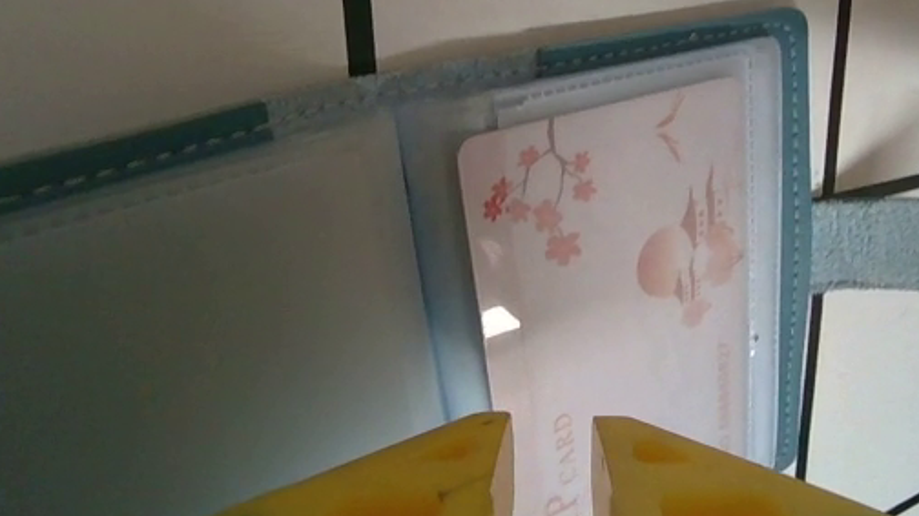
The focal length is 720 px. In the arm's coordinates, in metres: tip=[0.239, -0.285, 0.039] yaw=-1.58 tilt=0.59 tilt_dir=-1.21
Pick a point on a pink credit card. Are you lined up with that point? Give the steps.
Pink credit card: at (619, 237)
Going straight down, the gripper lands at: (458, 359)
Gap right in the image ≈ 0.030 m
Gap up in the image ≈ 0.016 m
Image right, in the arm's axes = (cos(yaw), sin(yaw)) = (cos(-1.58), sin(-1.58)) = (-0.009, -1.000)
Image up, in the arm's axes = (-sin(yaw), cos(yaw)) = (1.000, -0.009)
Move = gap right × image right + gap up × image up = 0.030 × (-0.009, -1.000) + 0.016 × (1.000, -0.009) = (0.016, -0.030) m
Goal = tip + move = (0.239, -0.285) + (0.016, -0.030) = (0.255, -0.315) m
Distance to move = √(0.016² + (-0.030)²) = 0.034 m
Lined up (within 0.02 m)? 0.034 ≥ 0.02, so no
